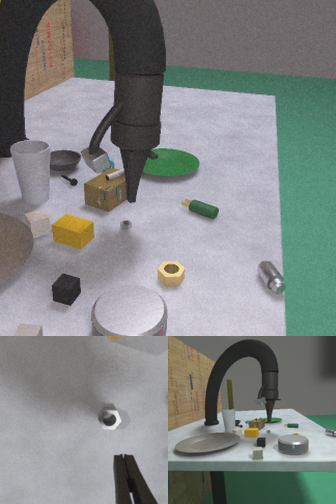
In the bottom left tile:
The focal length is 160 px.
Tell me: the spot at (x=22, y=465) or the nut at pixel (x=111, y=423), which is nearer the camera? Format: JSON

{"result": "nut at pixel (x=111, y=423)"}

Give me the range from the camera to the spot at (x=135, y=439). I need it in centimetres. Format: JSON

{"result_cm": 14.2}

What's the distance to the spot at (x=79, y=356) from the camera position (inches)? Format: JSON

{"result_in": 4.6}

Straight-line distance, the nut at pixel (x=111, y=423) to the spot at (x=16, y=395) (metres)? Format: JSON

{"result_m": 0.078}

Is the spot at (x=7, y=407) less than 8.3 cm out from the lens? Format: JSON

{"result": false}

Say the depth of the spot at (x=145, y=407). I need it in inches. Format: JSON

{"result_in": 5.1}

